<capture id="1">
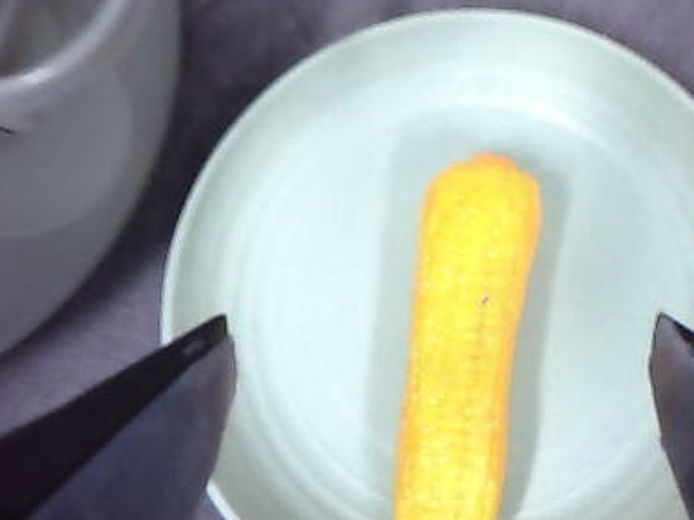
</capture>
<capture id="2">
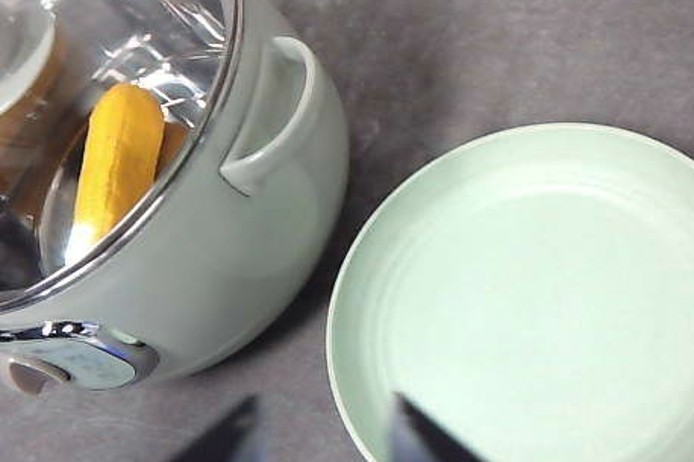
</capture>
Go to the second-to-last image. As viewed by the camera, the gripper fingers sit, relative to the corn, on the left.
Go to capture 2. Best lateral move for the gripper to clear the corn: right.
